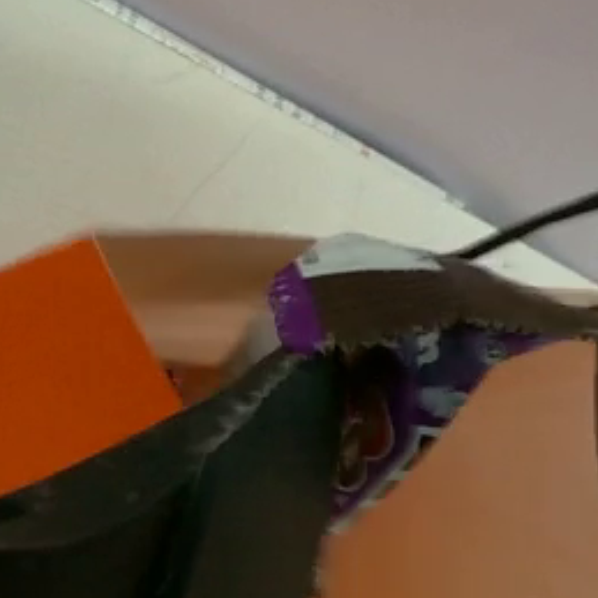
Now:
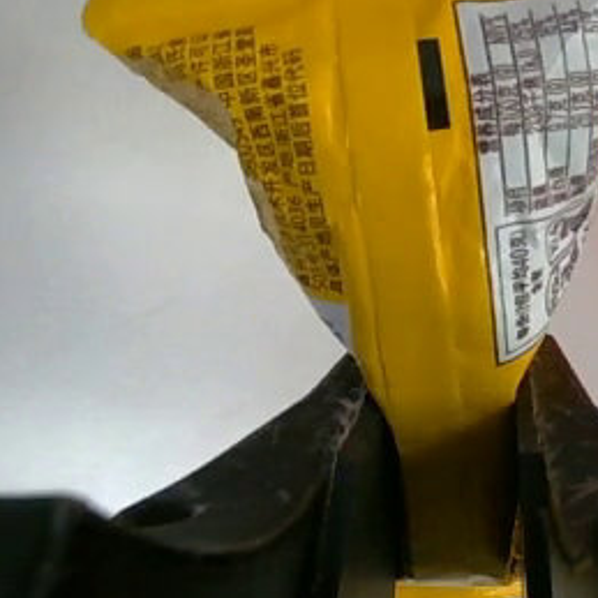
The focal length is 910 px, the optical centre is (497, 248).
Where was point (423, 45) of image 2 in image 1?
moved
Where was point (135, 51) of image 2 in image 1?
moved
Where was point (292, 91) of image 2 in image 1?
moved
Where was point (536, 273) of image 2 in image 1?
moved
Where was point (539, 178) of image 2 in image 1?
moved
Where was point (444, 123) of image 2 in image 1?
moved
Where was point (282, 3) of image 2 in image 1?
moved
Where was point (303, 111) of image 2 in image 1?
moved
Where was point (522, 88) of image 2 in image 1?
moved
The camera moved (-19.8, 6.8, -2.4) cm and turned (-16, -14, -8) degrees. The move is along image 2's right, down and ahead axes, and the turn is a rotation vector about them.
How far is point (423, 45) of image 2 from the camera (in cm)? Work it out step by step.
In image 1: it moved, so can't triangulate
Estimated depth ≈ 9.9 cm
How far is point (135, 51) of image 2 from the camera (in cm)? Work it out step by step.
In image 1: it moved, so can't triangulate
Estimated depth ≈ 10.1 cm
